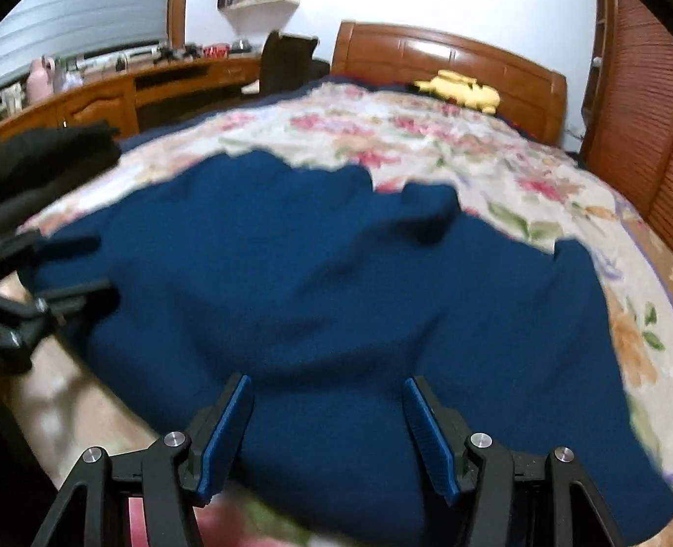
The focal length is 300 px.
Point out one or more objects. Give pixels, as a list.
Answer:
- wooden desk (100, 97)

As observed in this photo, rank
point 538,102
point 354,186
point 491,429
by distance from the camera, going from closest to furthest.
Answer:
point 491,429 → point 354,186 → point 538,102

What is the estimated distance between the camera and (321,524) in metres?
0.082

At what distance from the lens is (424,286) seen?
178mm

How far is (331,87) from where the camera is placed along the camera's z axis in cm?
134.6

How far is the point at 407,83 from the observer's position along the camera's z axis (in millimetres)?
1354

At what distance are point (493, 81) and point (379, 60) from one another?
65.0cm

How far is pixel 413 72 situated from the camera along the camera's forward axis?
140.3 centimetres

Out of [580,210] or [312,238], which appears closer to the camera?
[312,238]

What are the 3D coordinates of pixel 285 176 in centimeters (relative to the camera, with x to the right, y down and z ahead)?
(-5.2, -10.2, 30.6)

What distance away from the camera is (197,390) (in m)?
0.114

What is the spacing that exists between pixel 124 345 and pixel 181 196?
191 millimetres

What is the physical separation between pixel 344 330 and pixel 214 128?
64.9 centimetres

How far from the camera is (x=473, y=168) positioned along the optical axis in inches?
20.14

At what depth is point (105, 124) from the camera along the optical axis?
398 millimetres

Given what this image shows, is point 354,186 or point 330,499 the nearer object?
point 330,499

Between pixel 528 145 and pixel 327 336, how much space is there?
1.340 meters

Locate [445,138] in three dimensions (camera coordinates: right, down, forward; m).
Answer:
(0.284, -0.357, 0.709)
